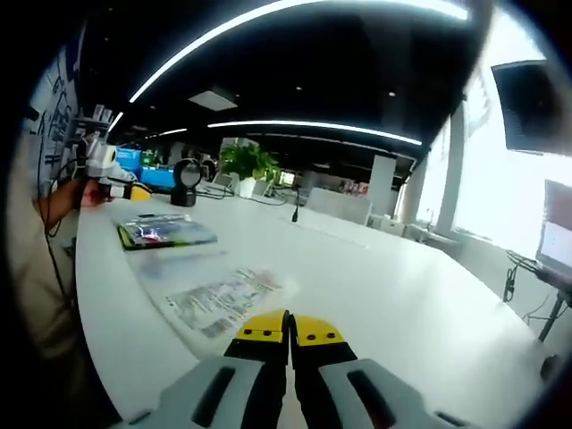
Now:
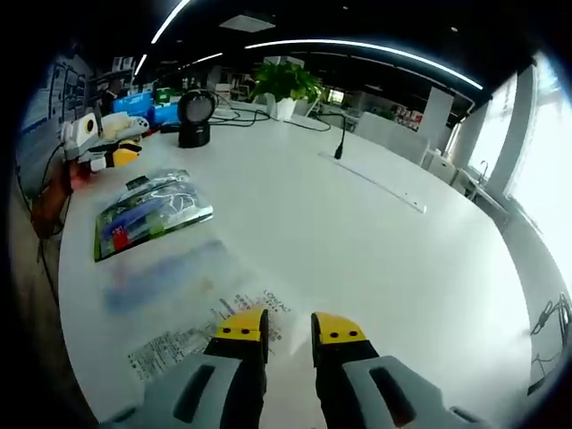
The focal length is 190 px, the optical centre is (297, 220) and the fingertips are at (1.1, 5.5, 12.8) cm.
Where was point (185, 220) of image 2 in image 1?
[198, 239]
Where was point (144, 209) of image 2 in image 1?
[166, 228]
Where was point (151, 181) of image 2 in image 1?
[164, 216]
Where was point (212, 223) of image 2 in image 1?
[217, 246]
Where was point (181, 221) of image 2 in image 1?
[196, 239]
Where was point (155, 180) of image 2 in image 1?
[167, 216]
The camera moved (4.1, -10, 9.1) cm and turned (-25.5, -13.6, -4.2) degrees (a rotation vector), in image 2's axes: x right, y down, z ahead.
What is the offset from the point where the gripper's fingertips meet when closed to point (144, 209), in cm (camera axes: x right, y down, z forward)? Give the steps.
Same point in image 1: (166, 228)
Lens distortion: too large to triangulate
Depth by eye: about 16.6 cm
Right of the camera: about -17.6 cm
Down from the camera: about -1.3 cm
From the fingertips = (right, down, depth) - fingertips = (-17.6, -1.3, 16.6) - (1.1, 5.5, 12.8) = (-18.7, -6.8, 3.8) cm
Would closing now pinch that exact spot? no
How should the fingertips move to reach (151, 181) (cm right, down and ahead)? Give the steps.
Same point in image 1: (164, 216)
Lens distortion: too large to triangulate
Depth by eye: about 20.8 cm
Right of the camera: about -20.8 cm
Down from the camera: about -5.6 cm
From the fingertips = (right, down, depth) - fingertips = (-20.8, -5.6, 20.8) - (1.1, 5.5, 12.8) = (-21.9, -11.1, 8.0) cm
Would closing now pinch that exact spot? no
